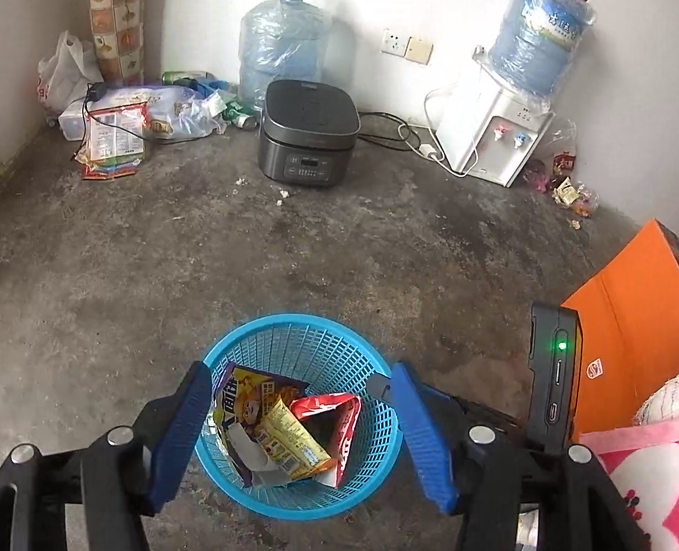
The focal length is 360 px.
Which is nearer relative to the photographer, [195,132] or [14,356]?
[14,356]

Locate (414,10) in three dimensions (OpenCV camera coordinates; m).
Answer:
(0.274, -0.872, 0.920)

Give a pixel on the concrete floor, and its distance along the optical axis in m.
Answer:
[126, 270], 0.633 m

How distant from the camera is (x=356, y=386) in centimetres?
47.4

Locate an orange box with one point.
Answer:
(634, 316)

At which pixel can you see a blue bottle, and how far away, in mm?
(540,35), 729 mm

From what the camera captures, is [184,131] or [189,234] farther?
[184,131]

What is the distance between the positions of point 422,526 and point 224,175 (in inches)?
35.49

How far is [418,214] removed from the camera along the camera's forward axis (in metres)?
0.948

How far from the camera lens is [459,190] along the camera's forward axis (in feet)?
3.537

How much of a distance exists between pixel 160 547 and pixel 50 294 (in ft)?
1.747

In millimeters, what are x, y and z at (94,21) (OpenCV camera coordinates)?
(-747, -823, 702)

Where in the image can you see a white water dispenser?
[495,133]

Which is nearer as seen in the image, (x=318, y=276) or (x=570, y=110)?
(x=318, y=276)

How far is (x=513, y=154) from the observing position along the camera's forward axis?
3.576 ft

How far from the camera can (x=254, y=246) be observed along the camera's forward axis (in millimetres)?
748

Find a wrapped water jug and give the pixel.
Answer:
[283, 41]

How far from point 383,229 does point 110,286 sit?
0.640 meters

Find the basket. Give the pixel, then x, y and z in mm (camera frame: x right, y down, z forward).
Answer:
(375,466), at (48, 228, 381)

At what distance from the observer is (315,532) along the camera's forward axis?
0.457 m

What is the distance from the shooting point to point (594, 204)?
4.298ft

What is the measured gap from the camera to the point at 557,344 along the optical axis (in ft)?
0.520

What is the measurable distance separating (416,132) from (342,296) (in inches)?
32.19
